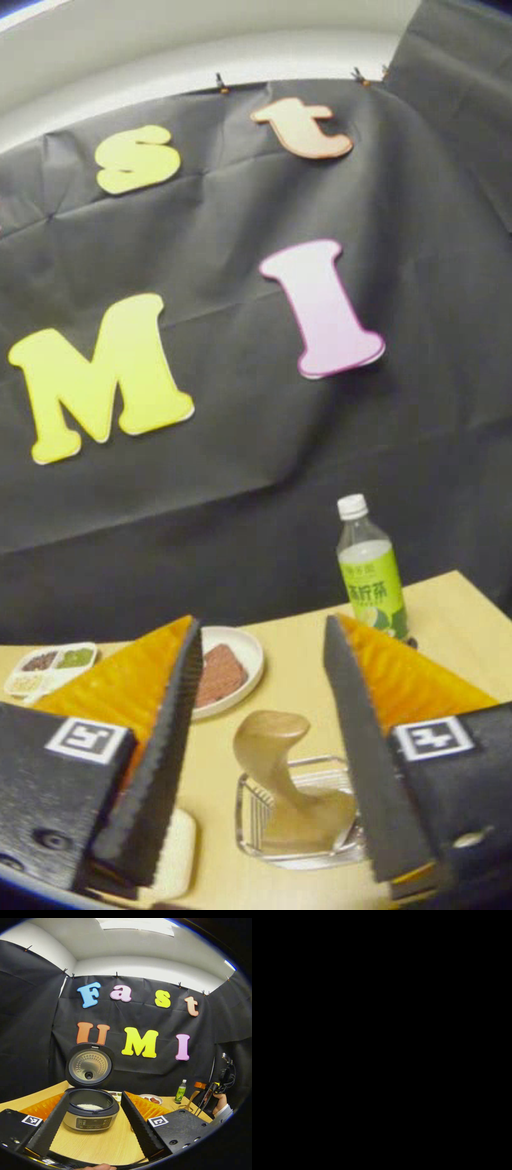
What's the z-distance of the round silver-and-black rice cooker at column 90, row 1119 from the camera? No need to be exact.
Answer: 29 centimeters.
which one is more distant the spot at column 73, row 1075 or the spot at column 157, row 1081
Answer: The spot at column 157, row 1081.
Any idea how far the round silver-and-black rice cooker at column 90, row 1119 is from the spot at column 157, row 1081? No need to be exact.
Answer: 93 centimeters.
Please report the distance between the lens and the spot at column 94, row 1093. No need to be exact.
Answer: 49 centimeters.
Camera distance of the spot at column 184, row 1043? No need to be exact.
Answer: 112 centimeters.
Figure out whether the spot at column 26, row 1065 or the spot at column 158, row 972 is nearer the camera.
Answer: The spot at column 26, row 1065.
